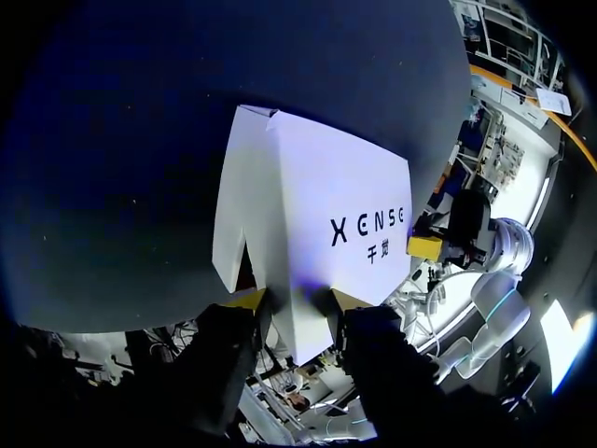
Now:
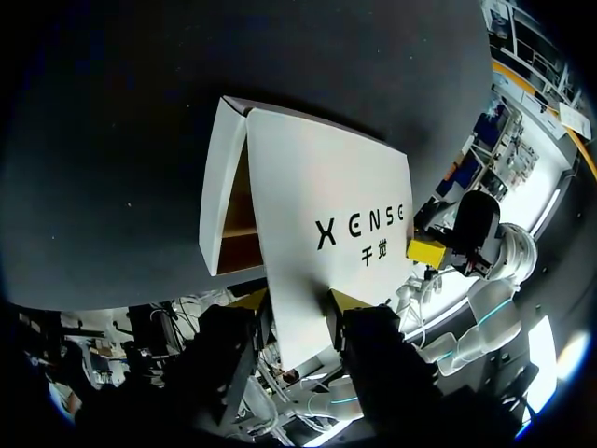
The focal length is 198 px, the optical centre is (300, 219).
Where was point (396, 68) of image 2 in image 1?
[386, 79]
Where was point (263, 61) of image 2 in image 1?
[274, 71]
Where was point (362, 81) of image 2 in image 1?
[358, 92]
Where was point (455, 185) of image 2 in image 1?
[446, 196]
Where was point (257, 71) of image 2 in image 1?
[269, 81]
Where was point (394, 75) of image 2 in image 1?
[384, 85]
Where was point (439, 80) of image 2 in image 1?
[424, 88]
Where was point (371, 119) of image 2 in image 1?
[368, 128]
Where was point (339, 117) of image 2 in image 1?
[340, 127]
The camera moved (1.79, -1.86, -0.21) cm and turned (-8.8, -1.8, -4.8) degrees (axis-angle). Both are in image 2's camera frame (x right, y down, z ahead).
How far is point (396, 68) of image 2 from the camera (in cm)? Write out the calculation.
Match in image 1: (386, 79)
Lens distortion: too large to triangulate
Depth by eye ≈ 14.1 cm
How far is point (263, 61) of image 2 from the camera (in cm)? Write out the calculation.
Match in image 1: (274, 71)
Lens distortion: too large to triangulate
Depth by eye ≈ 9.5 cm
